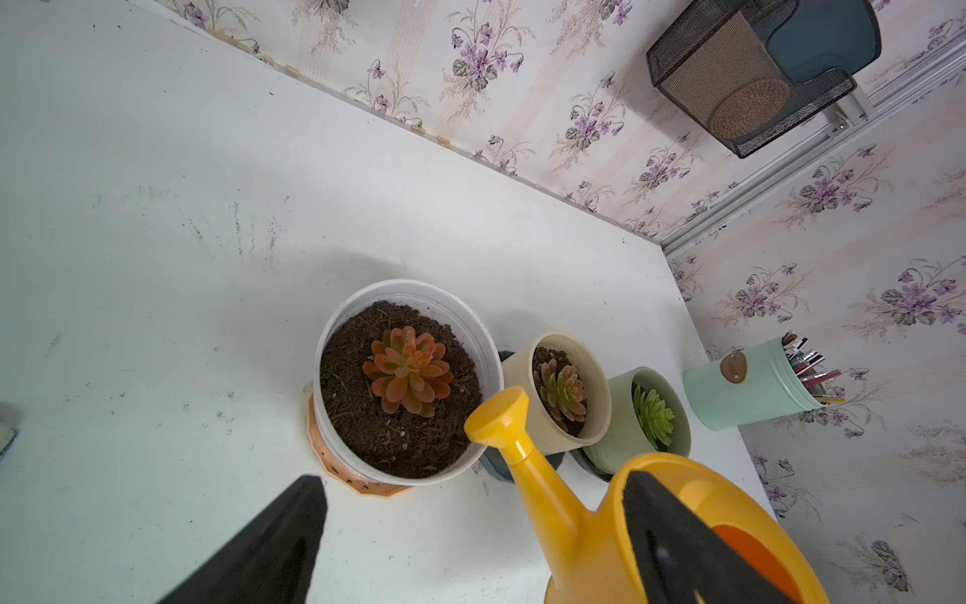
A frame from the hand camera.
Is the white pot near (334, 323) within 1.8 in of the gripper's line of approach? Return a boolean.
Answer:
False
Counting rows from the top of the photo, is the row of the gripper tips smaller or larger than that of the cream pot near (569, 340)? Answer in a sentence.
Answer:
The row number is larger for the gripper tips.
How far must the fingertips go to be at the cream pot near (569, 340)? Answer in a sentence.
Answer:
The cream pot near (569, 340) sits 27.5 cm from the gripper's fingertips.
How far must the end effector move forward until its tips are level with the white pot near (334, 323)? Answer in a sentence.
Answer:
The fingertips would come level with the white pot near (334, 323) after a forward move of 12.6 cm.
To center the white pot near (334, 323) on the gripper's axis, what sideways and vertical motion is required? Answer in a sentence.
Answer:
Aligning the claw with the white pot near (334, 323) in the gripper's own frame takes 9.2 cm left and 2.5 cm down.
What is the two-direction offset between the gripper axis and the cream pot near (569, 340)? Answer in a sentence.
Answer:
In the gripper frame, pointing the fingers straight at the cream pot near (569, 340) calls for a shift of 9.7 cm right and 10.9 cm down.
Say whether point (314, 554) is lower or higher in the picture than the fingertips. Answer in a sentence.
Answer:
Point (314, 554) is lower in the picture.
